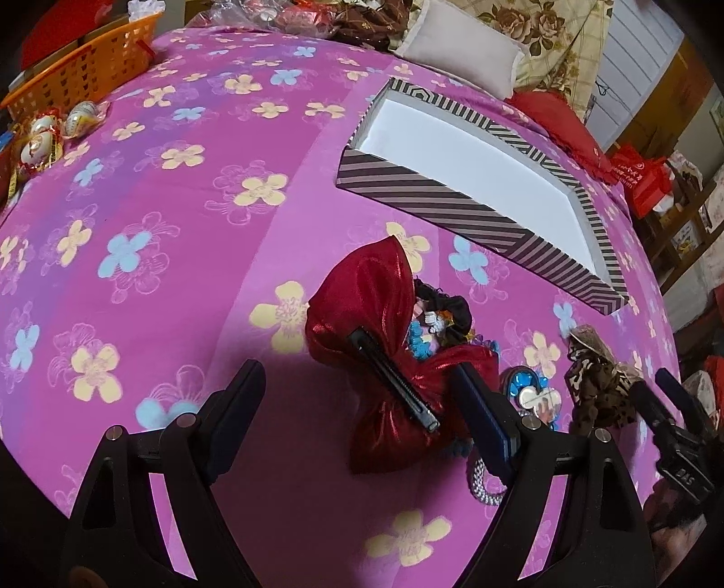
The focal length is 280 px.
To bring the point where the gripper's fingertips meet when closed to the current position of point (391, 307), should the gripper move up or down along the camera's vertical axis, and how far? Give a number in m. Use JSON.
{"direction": "up", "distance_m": 0.030}

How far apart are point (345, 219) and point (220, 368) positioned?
12.2cm

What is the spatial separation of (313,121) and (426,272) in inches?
7.55

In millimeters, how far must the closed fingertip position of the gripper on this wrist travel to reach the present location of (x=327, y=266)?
64

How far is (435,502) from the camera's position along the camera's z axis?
0.371ft

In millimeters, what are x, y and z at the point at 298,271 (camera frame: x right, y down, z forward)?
(-34, -14, 157)

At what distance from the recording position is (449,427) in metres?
0.111

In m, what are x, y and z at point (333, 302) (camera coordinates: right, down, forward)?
(-0.010, 0.003, 0.112)

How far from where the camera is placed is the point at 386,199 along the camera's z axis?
0.194 m

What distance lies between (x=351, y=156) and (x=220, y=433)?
0.171 m

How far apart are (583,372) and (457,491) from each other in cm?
14.9

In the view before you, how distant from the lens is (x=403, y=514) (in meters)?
0.107

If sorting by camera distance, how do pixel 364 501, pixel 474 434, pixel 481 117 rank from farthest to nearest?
pixel 481 117 > pixel 364 501 > pixel 474 434

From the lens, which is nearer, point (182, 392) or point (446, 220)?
point (182, 392)

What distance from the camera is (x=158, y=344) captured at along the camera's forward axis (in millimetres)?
116

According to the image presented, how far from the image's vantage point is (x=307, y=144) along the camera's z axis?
0.710 feet

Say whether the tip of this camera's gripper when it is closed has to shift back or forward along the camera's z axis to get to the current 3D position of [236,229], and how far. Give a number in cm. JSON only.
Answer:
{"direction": "forward", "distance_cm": 2.8}

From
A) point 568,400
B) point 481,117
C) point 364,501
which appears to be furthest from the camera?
point 481,117

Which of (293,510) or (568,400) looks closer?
(293,510)

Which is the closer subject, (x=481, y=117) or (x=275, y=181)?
(x=275, y=181)

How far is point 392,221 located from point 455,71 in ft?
2.684

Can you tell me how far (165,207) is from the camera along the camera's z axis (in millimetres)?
153

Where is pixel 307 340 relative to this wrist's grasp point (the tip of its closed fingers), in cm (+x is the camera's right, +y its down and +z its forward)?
(-2.5, -1.2, 0.6)

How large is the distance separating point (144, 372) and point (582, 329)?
306mm

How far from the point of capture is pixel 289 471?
10.7cm

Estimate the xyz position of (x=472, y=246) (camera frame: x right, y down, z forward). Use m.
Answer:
(0.091, -0.039, 0.206)

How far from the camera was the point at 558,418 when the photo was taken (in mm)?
154
